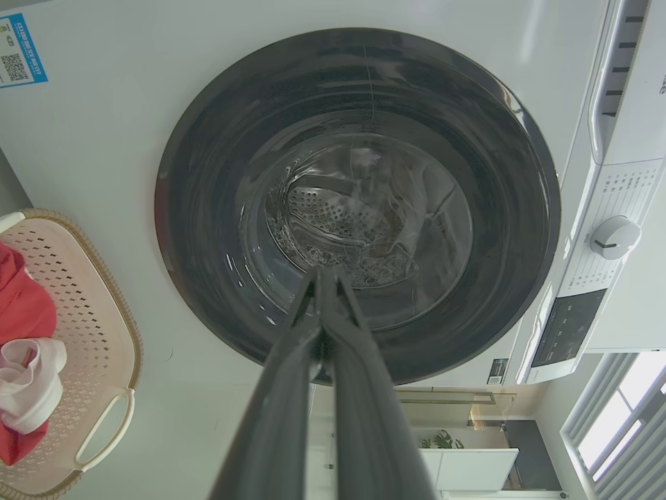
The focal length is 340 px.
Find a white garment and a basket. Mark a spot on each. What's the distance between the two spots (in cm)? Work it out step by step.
White garment: at (24, 389), depth ≈ 39.4 cm
Basket: at (95, 332), depth ≈ 48.9 cm
Difference across the image ≈ 6.0 cm
Depth difference = 48.9 - 39.4 = 9.5 cm
Distance = √(difference across the image² + depth difference²) = √(6.0² + 9.5²) = 11.2 cm
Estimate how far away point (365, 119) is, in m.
0.356
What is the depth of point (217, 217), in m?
0.439
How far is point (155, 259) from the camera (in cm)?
49.2
